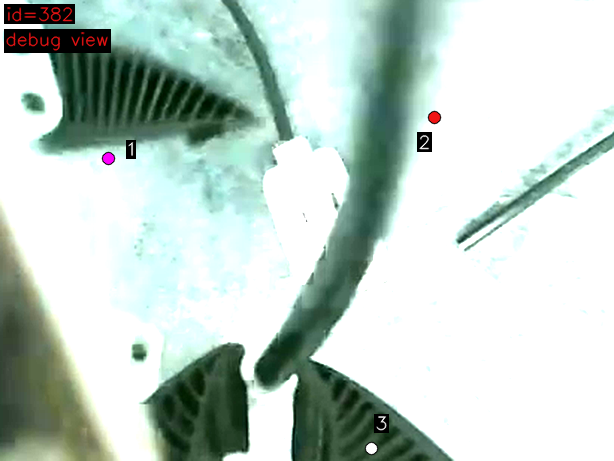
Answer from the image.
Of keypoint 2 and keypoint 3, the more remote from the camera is keypoint 2.
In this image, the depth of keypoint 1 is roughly twenty-four centimetres.
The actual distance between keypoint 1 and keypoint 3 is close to eighteen centimetres.
